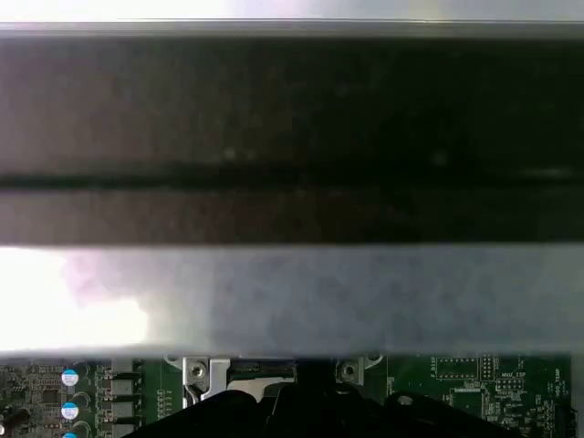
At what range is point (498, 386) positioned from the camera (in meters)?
0.173

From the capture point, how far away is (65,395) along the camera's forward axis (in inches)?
6.71

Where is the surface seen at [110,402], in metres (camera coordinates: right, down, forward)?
(-0.085, 0.085, 0.169)

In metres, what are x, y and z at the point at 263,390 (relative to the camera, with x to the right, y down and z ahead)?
(-0.012, 0.075, 0.162)

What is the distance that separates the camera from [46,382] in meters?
0.171

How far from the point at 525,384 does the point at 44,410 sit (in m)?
0.232

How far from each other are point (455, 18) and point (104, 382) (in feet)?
0.822

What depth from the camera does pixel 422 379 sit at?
6.80 inches

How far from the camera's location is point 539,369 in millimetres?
174

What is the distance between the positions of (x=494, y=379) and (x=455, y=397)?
0.021 meters

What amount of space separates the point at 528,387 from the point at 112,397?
7.88 inches

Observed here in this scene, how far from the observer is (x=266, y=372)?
0.166 meters

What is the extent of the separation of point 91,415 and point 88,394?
0.40 inches

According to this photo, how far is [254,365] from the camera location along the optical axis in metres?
0.167

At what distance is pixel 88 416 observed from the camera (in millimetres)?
170

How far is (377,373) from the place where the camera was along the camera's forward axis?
0.567ft

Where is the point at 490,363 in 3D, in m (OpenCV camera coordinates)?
(0.097, 0.068, 0.173)

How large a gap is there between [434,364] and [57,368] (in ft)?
0.592
